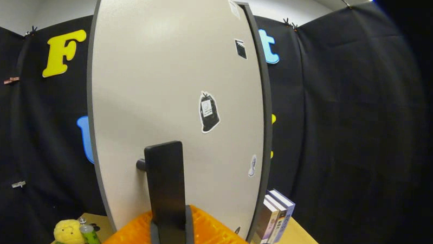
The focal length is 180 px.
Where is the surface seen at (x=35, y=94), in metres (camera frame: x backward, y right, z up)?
(-0.548, -0.912, 0.194)

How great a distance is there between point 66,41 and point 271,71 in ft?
3.943

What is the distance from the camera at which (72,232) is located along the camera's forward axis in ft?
1.267

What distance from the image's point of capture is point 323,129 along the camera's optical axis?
38.78 inches

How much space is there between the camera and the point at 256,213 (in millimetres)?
421

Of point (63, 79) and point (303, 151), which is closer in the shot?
point (63, 79)

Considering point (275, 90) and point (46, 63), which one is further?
point (275, 90)

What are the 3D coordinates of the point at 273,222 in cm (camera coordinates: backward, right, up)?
(-54.0, 23.8, -41.6)

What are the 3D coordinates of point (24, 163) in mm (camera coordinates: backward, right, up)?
(-485, -988, -238)

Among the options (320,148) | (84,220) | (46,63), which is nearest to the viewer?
(84,220)

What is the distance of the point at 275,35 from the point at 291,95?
0.471 m

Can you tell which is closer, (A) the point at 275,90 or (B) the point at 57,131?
(B) the point at 57,131

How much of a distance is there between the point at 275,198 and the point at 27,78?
1.404 metres

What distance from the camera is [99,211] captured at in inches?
26.74

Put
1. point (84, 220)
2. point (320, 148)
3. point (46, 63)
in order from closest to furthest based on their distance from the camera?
point (84, 220), point (46, 63), point (320, 148)

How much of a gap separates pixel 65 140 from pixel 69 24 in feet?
2.588

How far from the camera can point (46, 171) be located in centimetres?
56.8

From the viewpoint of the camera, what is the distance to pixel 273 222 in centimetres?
54.0

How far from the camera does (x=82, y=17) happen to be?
2.075 feet

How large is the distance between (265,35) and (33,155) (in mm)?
1604

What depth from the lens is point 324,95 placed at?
3.169 ft

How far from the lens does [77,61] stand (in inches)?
25.41

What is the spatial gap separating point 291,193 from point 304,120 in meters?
0.595
